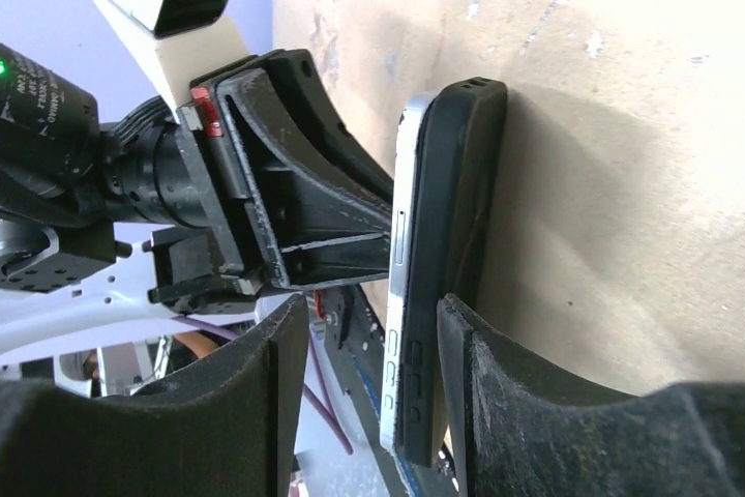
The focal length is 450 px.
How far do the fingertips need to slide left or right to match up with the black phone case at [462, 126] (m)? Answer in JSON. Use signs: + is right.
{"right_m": 0.027}
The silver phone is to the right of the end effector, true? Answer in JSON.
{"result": true}
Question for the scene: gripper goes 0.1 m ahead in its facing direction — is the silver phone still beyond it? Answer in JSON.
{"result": false}
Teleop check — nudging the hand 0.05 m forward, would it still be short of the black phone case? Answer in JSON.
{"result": false}
